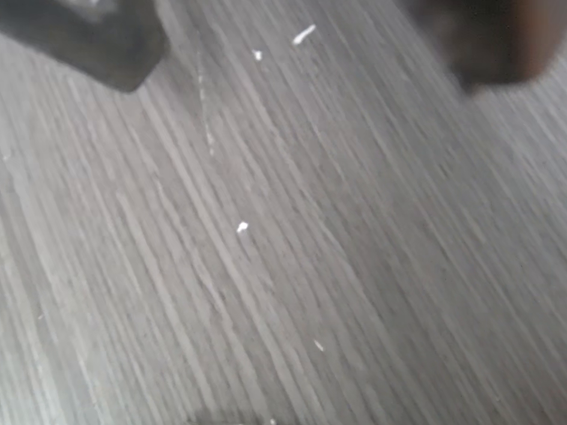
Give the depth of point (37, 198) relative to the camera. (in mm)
107
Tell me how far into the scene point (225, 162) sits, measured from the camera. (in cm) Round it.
12
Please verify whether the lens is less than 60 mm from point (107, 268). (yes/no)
no
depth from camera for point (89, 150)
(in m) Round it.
0.11
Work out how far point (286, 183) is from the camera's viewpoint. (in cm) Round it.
12
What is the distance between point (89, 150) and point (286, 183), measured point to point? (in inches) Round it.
2
